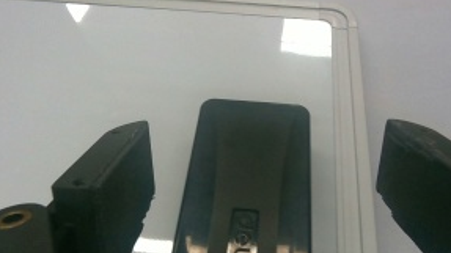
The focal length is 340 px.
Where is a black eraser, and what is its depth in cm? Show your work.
Position in the image: (247, 217)
Endpoints: (179, 216), (310, 216)
Apparent span = 310 − 179 = 131 px
Actual span ≈ 5.0 cm
Distance = focal length × actual span / apparent span = 340 × 5.0 / 131 = 13.0 cm
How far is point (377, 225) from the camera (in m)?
0.168
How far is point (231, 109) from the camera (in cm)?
15.7
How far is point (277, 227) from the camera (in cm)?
12.7
